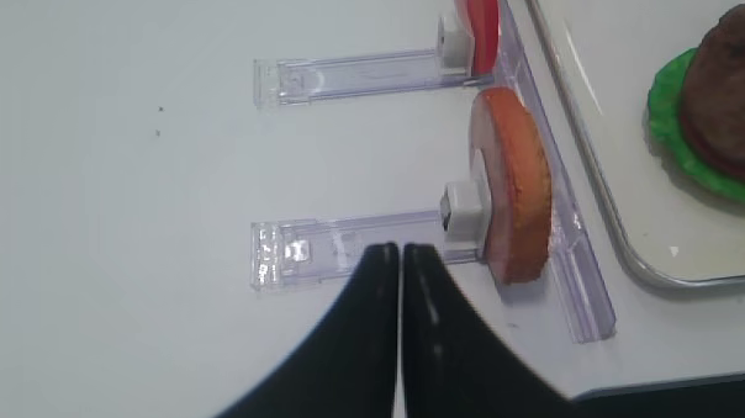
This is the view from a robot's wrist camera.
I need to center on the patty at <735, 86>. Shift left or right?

Right.

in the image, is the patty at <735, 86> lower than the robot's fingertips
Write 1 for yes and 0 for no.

0.

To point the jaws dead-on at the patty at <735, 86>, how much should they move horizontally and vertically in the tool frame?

18.6 centimetres right and 3.0 centimetres down.

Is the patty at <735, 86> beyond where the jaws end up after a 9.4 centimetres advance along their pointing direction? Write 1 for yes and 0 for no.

1

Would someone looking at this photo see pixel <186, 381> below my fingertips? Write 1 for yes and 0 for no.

1.

